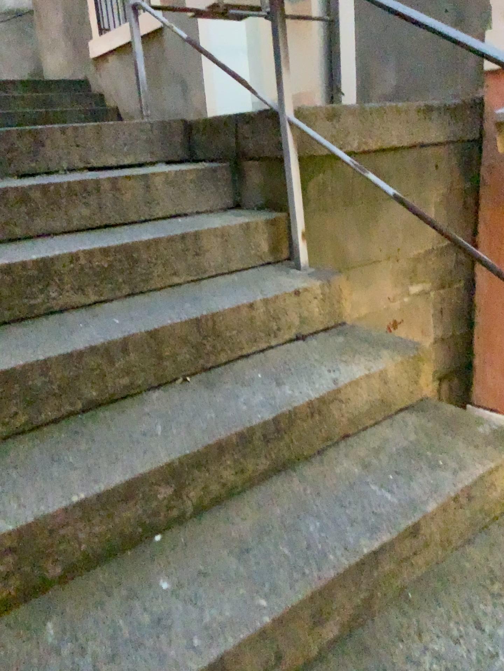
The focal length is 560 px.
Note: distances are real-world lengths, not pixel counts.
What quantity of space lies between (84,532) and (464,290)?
219 cm

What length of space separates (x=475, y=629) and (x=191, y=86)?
4.07 meters

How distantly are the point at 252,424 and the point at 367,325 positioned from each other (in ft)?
3.86

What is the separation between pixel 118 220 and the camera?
1904 mm

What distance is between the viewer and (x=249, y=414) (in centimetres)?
129

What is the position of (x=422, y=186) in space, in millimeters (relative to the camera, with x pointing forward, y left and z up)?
(2336, -723, 599)

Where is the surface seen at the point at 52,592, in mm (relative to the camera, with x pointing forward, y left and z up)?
(1014, 362, -483)

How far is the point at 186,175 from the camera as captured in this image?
2.04 metres

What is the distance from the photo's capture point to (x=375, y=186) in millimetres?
1801

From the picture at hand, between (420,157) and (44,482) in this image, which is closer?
(44,482)

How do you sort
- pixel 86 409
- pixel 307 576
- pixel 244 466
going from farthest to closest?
pixel 86 409 > pixel 244 466 > pixel 307 576

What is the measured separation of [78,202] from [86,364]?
75 cm

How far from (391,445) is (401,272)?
1125 mm

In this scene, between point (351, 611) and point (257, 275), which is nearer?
point (351, 611)

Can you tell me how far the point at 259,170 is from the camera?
2.06 m

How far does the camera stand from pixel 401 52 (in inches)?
105

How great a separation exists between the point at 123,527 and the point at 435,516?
2.16 feet

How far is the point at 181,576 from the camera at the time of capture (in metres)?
1.03

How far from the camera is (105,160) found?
7.13ft

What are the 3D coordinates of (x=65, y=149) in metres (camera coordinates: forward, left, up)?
(2.08, 0.69, 0.67)

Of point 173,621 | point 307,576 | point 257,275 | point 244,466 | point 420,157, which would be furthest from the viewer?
point 420,157

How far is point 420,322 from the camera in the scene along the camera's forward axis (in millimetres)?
2520

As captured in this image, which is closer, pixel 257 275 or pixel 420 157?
pixel 257 275
